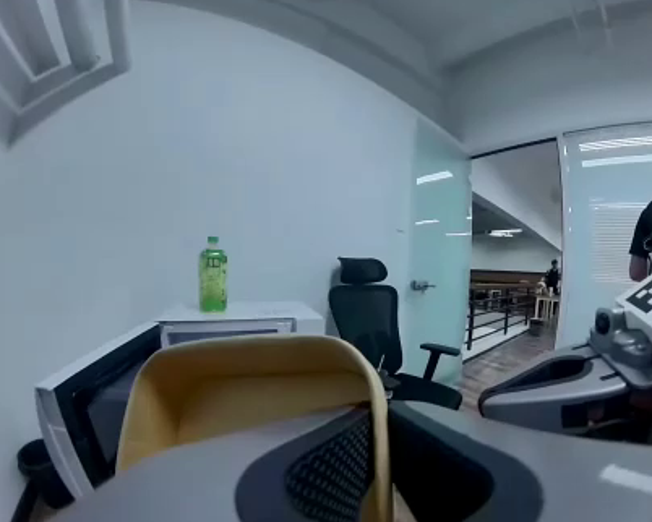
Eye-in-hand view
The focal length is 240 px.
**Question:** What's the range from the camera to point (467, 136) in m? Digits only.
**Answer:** 2.15

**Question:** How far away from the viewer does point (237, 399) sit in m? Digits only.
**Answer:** 0.14

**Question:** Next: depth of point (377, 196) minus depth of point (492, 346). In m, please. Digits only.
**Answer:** -1.24

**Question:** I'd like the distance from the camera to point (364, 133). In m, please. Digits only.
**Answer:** 1.57

